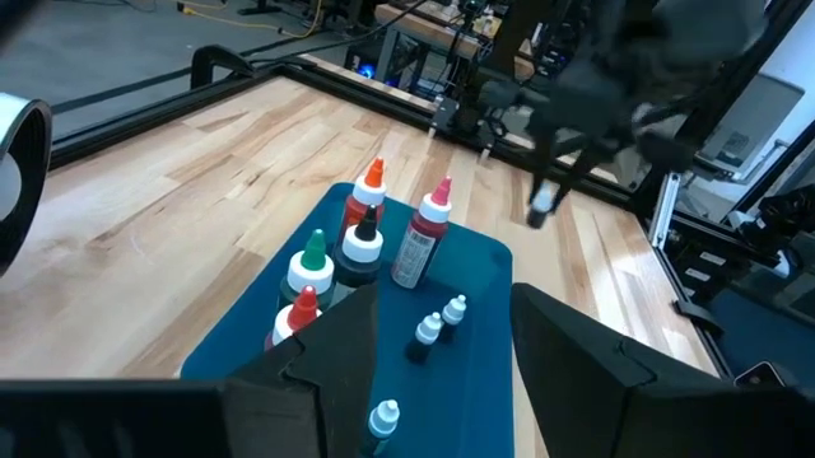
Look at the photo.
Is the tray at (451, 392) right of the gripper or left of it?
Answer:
Right, judging by the image.
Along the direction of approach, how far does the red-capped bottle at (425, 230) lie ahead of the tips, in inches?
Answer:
Estimated 9.9 inches.
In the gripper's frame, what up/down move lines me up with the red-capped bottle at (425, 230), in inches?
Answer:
It's 2.7 inches down in the gripper's frame.
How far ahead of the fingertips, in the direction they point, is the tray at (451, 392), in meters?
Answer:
0.171 meters forward.
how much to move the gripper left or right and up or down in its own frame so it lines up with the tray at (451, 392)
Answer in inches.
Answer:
Move the gripper 0.9 inches right and 7.0 inches down.
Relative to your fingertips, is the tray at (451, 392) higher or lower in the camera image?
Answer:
In the camera image, the tray at (451, 392) appears lower than the fingertips.
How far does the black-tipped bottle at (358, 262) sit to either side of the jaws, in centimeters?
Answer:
4.8 centimeters left, more or less.
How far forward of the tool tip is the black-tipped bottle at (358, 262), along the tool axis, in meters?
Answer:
Approx. 0.174 meters.
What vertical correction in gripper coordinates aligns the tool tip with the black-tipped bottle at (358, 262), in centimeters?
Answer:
Go 6.6 centimeters down.
